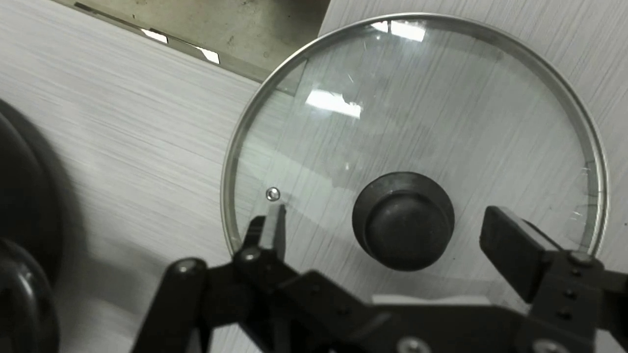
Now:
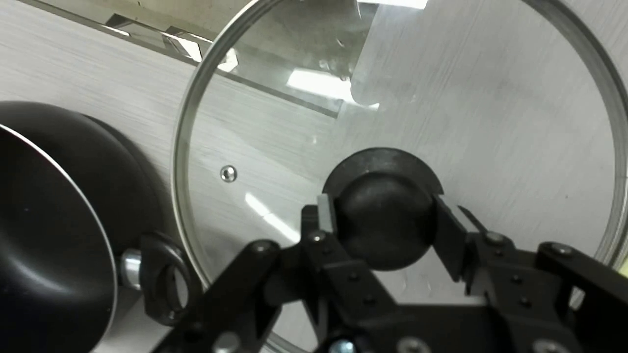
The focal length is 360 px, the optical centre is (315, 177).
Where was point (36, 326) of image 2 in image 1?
out of view
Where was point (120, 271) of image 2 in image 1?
out of view
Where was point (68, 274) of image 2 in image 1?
out of view
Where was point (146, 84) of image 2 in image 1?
[48, 47]
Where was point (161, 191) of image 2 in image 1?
[67, 192]
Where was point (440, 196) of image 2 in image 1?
moved
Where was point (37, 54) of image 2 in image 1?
out of view
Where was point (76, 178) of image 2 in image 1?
out of view
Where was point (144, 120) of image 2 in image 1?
[46, 96]
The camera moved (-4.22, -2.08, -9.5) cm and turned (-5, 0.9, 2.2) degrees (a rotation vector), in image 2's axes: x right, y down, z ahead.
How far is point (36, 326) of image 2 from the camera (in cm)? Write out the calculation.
Match in image 1: out of view, so can't triangulate
Depth by eye ≈ 39.4 cm
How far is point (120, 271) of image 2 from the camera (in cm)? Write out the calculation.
Match in image 1: out of view, so can't triangulate
Depth by eye ≈ 29.2 cm
